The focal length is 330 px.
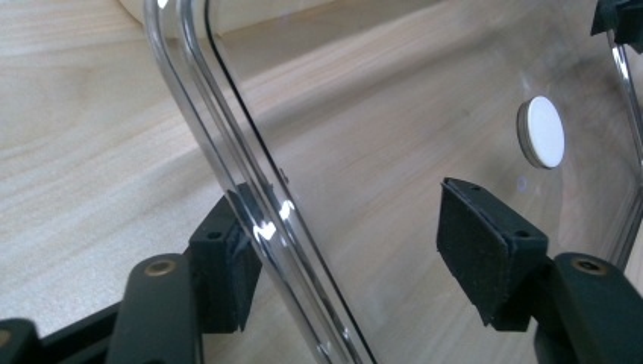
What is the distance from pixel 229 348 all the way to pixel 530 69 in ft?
0.968

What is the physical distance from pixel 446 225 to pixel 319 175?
2.58 inches

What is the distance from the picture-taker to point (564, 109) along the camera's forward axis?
259mm

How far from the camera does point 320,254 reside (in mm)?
133

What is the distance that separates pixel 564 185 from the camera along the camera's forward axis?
21.7 centimetres

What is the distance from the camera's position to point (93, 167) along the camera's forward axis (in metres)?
0.114

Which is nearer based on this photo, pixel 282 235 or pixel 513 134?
pixel 282 235

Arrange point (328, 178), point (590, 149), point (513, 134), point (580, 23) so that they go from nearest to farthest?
point (328, 178), point (513, 134), point (590, 149), point (580, 23)

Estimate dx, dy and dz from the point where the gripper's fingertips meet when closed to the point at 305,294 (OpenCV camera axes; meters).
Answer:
(-0.016, 0.035, 0.009)

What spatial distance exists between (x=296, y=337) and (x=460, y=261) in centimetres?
6.3

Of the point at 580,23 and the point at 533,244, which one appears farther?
the point at 580,23

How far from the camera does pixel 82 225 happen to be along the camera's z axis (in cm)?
10.6

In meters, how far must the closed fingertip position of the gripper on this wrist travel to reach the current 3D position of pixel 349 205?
0.034

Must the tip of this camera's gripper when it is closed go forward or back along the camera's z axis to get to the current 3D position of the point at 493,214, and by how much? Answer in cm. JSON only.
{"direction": "back", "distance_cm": 3.5}

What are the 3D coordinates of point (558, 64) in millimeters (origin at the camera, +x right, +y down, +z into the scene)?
(211, -105, 291)

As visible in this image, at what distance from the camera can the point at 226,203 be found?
85 millimetres

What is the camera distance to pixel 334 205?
144mm

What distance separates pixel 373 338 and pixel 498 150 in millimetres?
144

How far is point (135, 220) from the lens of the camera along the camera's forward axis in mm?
112

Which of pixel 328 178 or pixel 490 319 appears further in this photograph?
pixel 328 178

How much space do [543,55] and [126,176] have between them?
1.092ft

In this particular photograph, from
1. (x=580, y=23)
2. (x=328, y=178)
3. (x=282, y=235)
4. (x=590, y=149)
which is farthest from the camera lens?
(x=580, y=23)

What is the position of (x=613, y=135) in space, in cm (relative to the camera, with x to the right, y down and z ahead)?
(24.3, -3.9, 27.2)

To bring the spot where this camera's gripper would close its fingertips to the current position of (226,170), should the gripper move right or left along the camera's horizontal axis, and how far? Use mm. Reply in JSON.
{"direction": "left", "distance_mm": 43}

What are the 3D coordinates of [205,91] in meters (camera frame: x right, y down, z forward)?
(-0.046, -0.036, 0.130)

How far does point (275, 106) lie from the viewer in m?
0.154

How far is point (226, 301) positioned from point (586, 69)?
385 millimetres
